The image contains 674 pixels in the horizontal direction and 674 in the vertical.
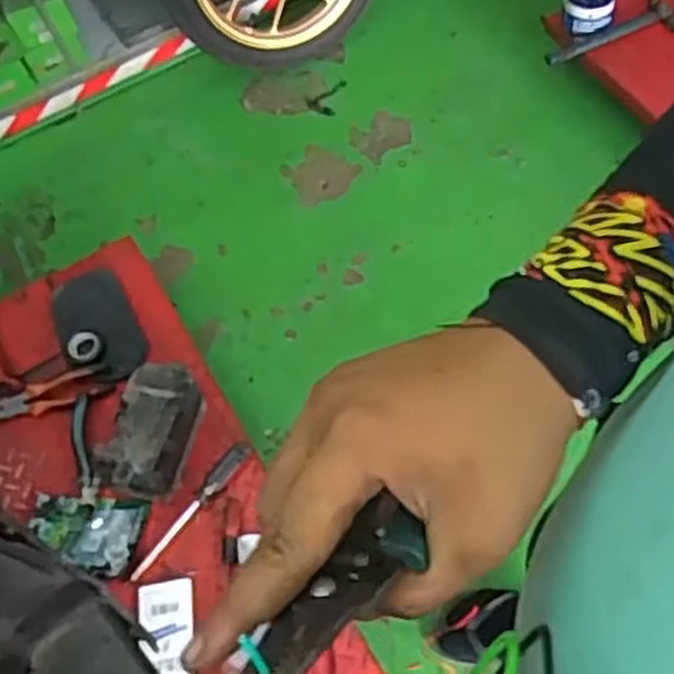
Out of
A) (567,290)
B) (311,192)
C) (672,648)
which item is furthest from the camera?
(311,192)

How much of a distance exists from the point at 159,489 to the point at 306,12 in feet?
3.544

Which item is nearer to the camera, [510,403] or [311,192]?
[510,403]

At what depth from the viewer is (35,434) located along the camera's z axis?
4.702 ft

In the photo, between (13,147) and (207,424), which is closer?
(207,424)

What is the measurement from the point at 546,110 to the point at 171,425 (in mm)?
1038

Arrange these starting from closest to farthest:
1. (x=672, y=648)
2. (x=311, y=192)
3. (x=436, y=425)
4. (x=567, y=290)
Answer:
(x=672, y=648) < (x=436, y=425) < (x=567, y=290) < (x=311, y=192)

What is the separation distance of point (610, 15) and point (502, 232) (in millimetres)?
480

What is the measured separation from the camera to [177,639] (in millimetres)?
1272

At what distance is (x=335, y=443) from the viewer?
0.999 ft

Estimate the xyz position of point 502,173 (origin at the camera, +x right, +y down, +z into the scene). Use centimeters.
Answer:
(34.0, -33.4, 173.0)

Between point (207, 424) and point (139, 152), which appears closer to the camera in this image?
point (207, 424)

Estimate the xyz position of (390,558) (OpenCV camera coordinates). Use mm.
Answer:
(20, 75, 312)

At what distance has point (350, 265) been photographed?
5.372ft

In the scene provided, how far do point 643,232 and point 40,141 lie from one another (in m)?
1.740

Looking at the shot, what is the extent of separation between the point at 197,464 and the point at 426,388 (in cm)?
108.6

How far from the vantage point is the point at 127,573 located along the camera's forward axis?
1309mm

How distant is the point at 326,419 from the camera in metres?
0.311

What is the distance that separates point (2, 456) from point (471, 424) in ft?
4.153

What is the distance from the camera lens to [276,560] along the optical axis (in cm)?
30.3

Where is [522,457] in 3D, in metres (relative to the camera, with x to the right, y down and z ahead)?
(0.066, 0.042, 0.309)

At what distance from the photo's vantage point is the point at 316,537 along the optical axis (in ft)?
0.997

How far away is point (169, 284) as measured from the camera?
65.65 inches
